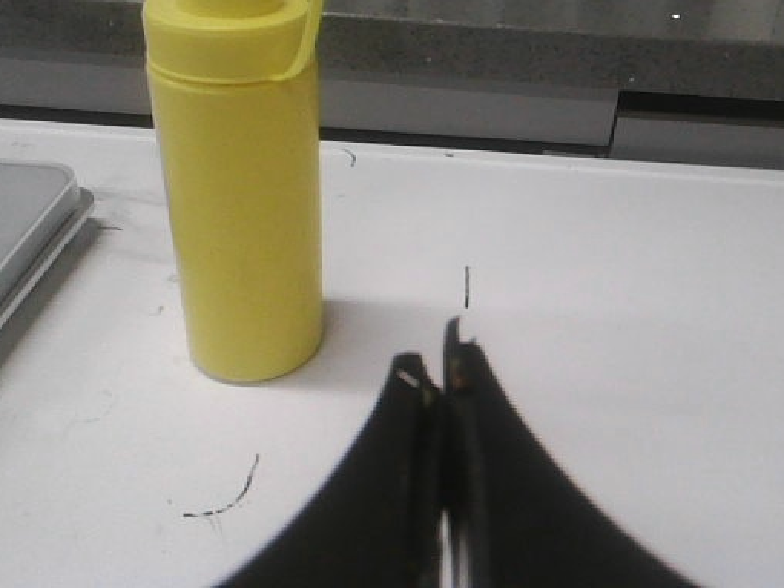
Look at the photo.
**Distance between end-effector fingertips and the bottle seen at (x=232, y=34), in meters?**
~0.179 m

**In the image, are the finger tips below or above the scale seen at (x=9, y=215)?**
below

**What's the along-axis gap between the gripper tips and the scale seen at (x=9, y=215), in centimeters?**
~25.2 cm

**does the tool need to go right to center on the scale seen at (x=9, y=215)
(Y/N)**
N

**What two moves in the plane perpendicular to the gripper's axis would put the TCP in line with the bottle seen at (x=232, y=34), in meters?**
left 0.070 m / up 0.034 m

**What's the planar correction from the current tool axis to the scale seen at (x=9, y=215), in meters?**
left 0.211 m / down 0.068 m

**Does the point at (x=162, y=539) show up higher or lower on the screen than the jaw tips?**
lower

